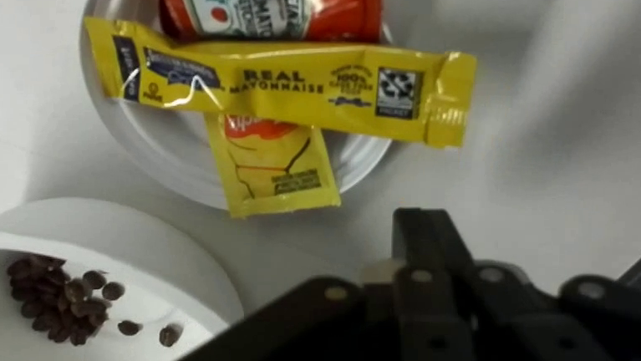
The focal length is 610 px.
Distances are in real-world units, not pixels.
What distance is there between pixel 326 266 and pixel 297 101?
0.309 ft

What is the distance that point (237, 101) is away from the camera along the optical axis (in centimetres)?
16.6

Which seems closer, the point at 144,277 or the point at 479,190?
the point at 144,277

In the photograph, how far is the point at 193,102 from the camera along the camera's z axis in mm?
169

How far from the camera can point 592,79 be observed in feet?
0.59

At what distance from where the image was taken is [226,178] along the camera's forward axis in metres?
0.19

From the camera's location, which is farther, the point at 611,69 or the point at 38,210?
the point at 38,210

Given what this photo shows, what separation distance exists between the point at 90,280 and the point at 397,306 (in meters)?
0.18

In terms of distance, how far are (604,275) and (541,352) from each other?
148 millimetres

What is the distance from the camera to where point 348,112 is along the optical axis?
16.4cm

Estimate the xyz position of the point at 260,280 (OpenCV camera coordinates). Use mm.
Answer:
(-24, 40, 248)

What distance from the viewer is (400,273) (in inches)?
5.13

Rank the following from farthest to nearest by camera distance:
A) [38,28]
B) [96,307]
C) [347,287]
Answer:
[96,307]
[38,28]
[347,287]

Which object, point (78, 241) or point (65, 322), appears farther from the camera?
point (65, 322)

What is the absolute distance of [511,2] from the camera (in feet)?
0.55

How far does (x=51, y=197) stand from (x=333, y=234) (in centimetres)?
10.9

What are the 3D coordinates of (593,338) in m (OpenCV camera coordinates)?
(0.045, 0.026, 0.103)

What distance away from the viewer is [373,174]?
210 mm

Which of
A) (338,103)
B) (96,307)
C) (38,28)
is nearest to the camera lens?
(338,103)

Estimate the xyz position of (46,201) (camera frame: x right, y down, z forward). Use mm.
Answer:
(-96, 7, 214)

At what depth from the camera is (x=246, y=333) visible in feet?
0.35

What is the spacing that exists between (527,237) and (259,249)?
9.9 centimetres

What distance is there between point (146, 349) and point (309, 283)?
18.3 cm
